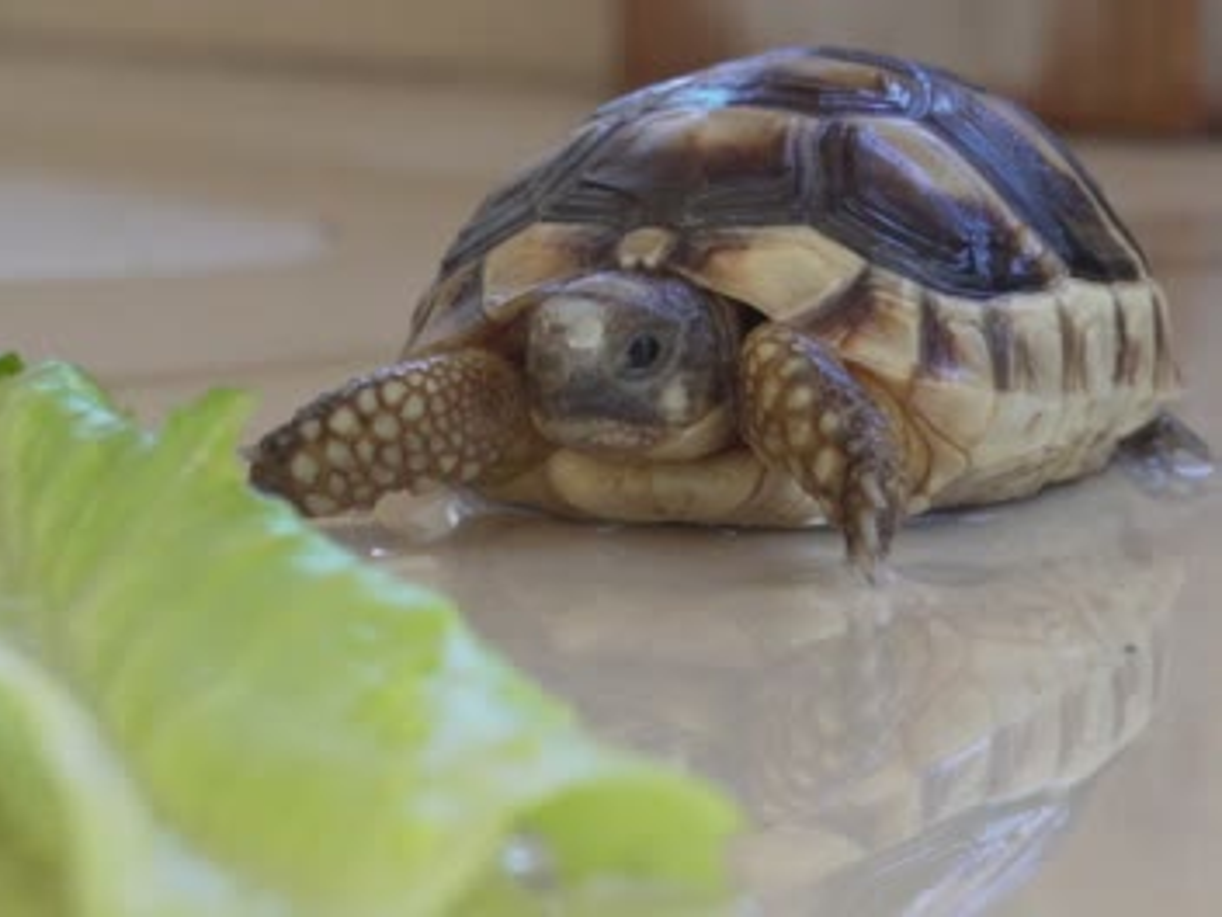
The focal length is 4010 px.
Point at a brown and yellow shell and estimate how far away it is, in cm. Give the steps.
Position in the image: (852, 251)
Edge pixels: (519, 175), (1164, 328)
Apparent size = sqrt((1164 - 519)**2 + (328 - 175)**2) = 663 px
Actual size ~ 7.8 cm
Distance from the camera = focal length * actual size / apparent size = 4010 * 7.8 / 663 = 47.2 cm
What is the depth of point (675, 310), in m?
0.460
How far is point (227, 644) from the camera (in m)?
0.312
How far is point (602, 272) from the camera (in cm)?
46.8
